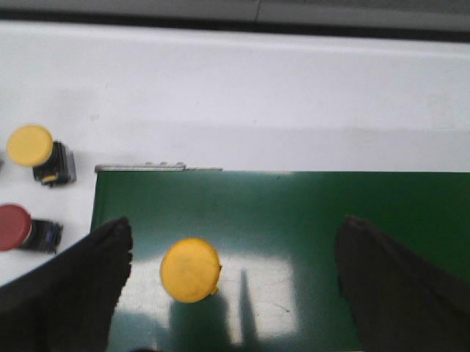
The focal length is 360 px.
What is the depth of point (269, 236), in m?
0.308
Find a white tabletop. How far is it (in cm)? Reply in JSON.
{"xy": [294, 95], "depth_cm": 43.2}
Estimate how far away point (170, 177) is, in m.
0.317
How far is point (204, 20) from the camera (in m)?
0.446
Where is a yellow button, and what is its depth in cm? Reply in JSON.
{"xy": [189, 270], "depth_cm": 20.0}
